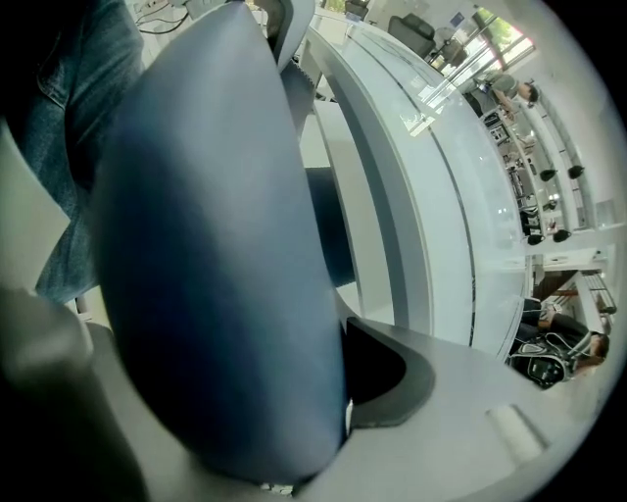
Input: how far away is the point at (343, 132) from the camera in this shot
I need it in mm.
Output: ~307 millimetres.
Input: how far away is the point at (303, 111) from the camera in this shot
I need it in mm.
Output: ~351 millimetres.
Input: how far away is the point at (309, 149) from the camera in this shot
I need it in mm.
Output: ~926 millimetres.
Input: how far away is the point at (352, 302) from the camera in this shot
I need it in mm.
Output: ~892 millimetres.
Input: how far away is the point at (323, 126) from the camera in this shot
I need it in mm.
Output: ~300 millimetres.
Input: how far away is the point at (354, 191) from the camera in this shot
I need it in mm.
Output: ~296 millimetres.
